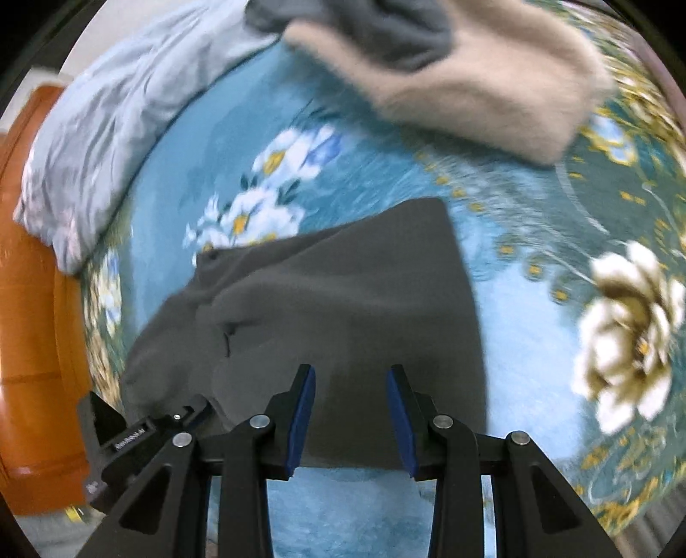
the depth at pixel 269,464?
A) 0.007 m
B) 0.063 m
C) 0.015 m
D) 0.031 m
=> B
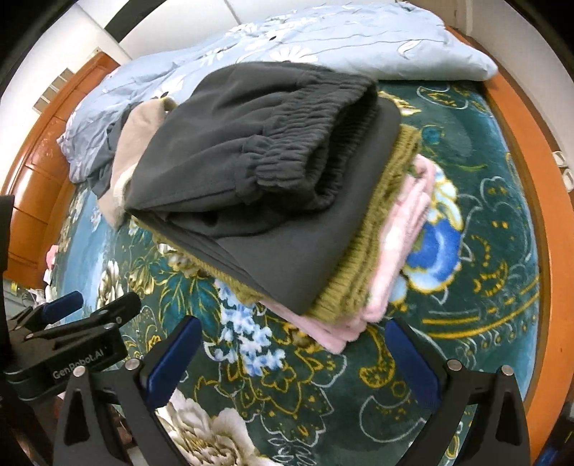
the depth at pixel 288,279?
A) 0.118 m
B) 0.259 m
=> A
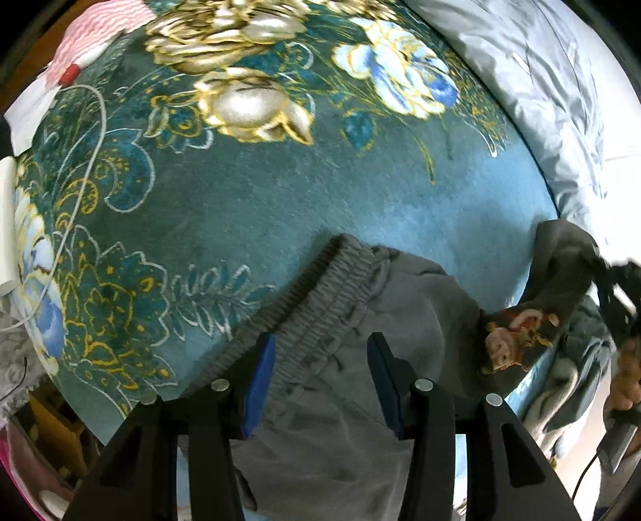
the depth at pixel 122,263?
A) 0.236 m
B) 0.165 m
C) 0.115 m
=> B
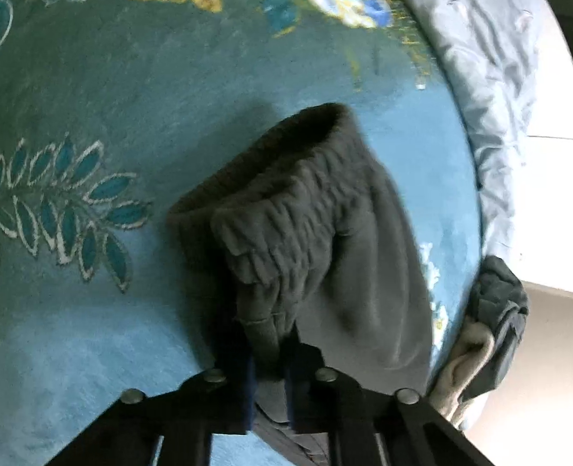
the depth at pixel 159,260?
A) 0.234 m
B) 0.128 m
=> B
